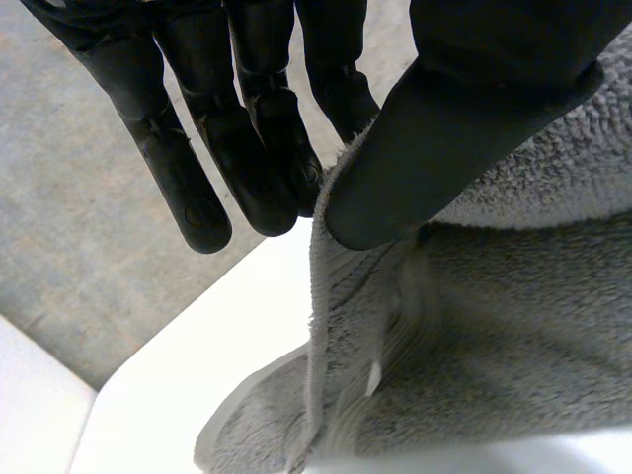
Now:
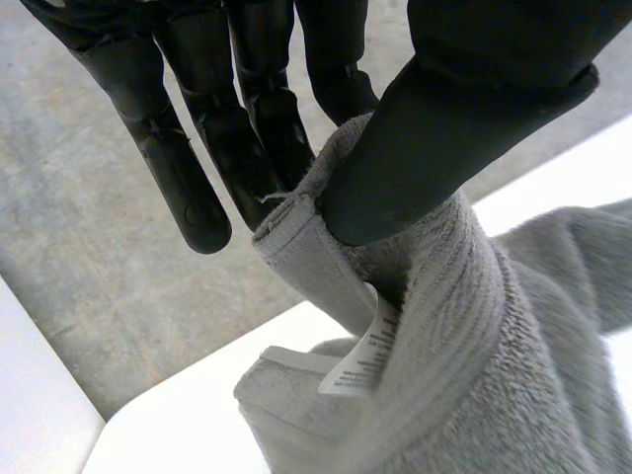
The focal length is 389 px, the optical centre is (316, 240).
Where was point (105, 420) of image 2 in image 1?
[97, 390]
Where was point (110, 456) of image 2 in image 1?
[106, 413]
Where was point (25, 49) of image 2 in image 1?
out of view
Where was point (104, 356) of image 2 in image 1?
[81, 336]
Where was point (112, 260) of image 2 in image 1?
[65, 246]
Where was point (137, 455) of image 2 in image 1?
[130, 403]
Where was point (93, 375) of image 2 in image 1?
[75, 355]
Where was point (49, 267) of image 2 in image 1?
[5, 265]
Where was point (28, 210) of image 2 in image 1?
out of view
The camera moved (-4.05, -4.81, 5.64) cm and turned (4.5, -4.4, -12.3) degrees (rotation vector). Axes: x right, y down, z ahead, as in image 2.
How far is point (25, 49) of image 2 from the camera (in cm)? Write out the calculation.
In image 1: out of view, so can't triangulate
Estimated depth ~ 48.9 cm
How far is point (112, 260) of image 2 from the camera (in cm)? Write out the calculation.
In image 1: (65, 246)
Lens distortion: small
With the camera's turn undone = (65, 246) rotated by (-4.5, 4.4, 12.3) degrees = (106, 227)
Disparity in y = 227 - 260 = -33 px
Pixels from centre = 227 - 240 = -13 px
Depth = (focal length * move down - pixels from centre * move ahead) / disparity = (389 * (-4.81) - (-13) * 5.64) / (-33) = (-1871.09 - (-73.32)) / (-33) = -1797.77 / (-33) = 54.5 cm
